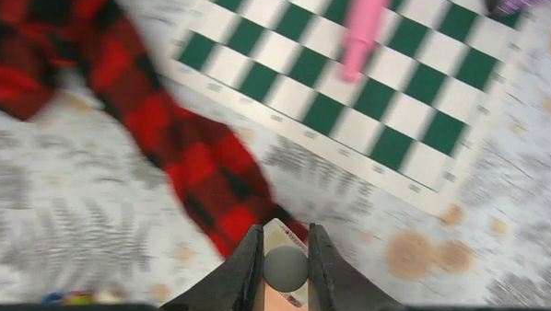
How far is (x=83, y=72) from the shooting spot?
40.0 centimetres

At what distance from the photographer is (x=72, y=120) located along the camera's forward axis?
0.42 meters

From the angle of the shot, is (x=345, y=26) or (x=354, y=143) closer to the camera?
(x=354, y=143)

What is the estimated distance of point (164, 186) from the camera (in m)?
0.40

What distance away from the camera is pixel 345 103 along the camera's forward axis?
400 millimetres

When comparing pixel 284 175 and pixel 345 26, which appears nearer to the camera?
pixel 284 175

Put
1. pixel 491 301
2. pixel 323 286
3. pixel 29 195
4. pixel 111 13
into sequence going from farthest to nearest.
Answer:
1. pixel 29 195
2. pixel 111 13
3. pixel 491 301
4. pixel 323 286

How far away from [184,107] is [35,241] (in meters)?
0.20

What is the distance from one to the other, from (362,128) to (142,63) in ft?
0.71

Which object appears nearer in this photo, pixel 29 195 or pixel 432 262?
pixel 432 262

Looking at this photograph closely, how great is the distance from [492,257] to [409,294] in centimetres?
8.4

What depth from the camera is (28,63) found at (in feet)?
1.22

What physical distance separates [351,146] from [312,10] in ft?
0.50

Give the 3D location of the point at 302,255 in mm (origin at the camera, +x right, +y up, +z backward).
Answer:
(9, -33, -128)

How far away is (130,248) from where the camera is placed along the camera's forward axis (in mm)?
389

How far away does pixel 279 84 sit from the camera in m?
0.41

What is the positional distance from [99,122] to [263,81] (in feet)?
0.58

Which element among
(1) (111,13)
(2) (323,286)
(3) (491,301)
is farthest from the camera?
(1) (111,13)

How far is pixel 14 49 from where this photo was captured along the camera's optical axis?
0.37 m

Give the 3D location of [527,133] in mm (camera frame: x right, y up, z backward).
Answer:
(243, 21, -376)

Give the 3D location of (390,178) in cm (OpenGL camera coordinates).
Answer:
(11.0, -2.3, -37.9)

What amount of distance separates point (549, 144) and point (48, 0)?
456 mm

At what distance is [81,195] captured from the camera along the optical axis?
0.41 metres
